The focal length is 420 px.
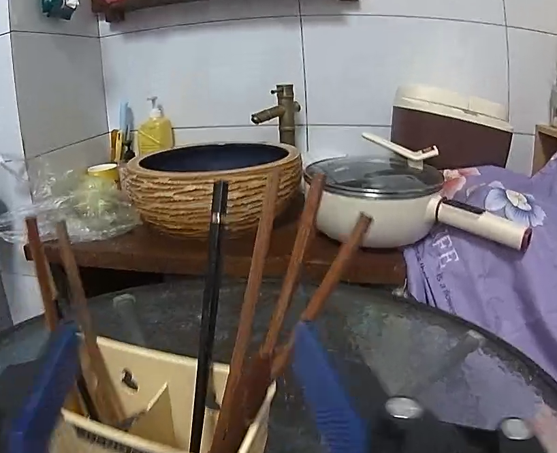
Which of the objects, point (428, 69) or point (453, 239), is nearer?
point (453, 239)

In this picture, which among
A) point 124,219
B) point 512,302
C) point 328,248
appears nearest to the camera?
point 512,302

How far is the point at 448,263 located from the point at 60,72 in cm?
98.2

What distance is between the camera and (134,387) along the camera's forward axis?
262mm

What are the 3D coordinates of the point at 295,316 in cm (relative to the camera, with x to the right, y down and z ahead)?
(2.6, 12.4, 57.6)

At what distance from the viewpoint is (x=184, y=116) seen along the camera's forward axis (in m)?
1.14

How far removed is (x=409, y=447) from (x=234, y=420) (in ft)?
0.41

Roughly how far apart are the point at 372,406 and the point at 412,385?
1.250 feet

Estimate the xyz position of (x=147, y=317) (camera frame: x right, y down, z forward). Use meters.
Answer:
(-0.183, 0.131, 0.568)

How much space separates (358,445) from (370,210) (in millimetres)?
640

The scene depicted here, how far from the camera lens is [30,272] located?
2.970 feet

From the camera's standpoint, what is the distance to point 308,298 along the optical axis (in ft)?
2.04

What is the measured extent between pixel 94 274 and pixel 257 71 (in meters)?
0.67

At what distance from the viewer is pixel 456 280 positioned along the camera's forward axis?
0.69m

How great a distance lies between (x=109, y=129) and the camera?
1.17 m

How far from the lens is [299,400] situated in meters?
0.42

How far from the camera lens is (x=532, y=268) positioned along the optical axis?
0.60 meters

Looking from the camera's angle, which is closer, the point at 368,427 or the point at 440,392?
the point at 368,427

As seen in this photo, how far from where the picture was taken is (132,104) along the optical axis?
3.746 ft

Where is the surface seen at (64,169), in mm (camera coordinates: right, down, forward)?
(-505, -136, 899)

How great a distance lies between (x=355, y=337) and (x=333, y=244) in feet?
0.99

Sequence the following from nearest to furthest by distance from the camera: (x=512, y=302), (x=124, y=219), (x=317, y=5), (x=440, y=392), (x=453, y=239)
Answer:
(x=440, y=392)
(x=512, y=302)
(x=453, y=239)
(x=124, y=219)
(x=317, y=5)

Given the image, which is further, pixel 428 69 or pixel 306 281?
pixel 428 69
